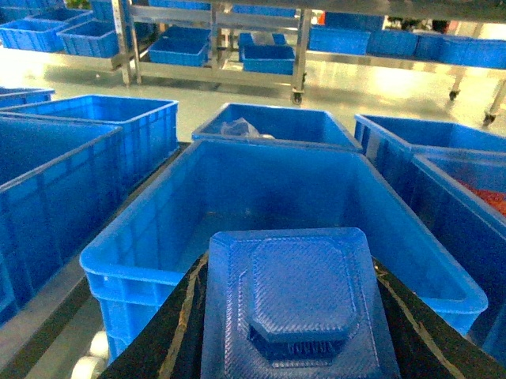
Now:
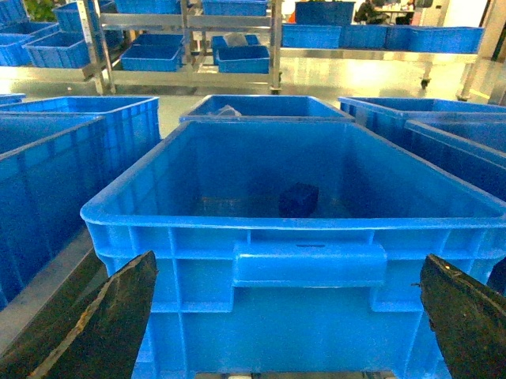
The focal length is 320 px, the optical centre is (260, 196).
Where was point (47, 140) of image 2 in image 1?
[65, 158]
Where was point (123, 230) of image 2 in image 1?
[115, 279]
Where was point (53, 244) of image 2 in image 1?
[63, 253]
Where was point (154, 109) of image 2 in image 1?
[173, 113]
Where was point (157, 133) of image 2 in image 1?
[174, 136]
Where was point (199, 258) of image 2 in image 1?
hidden
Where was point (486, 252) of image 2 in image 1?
hidden
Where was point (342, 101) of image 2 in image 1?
[358, 120]
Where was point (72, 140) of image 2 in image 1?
[89, 153]
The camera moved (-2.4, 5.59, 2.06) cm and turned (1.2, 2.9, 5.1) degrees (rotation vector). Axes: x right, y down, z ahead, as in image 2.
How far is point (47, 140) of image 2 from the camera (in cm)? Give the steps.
In image 1: (65, 158)
Lens distortion: small
Without the rotation = (65, 158) rotated by (-1.2, -2.9, -5.1) degrees = (40, 182)
Disparity in y = 182 − 140 = 42 px
Pixels from centre = 182 − 196 = -14 px
Depth = (focal length × move down − pixels from centre × move ahead) / disparity = (320 × 5.59 − (-14) × 2.06) / 42 = (1788.8 − (-28.84)) / 42 = 1817.64 / 42 = 43.3 cm
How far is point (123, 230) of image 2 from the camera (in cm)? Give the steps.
In image 1: (115, 279)
Lens distortion: small
Without the rotation = (115, 279) rotated by (-1.2, -2.9, -5.1) degrees = (103, 302)
Disparity in y = 302 − 230 = 72 px
Pixels from centre = 302 − 196 = 106 px
Depth = (focal length × move down − pixels from centre × move ahead) / disparity = (320 × 5.59 − 106 × 2.06) / 72 = (1788.8 − 218.36) / 72 = 1570.44 / 72 = 21.8 cm
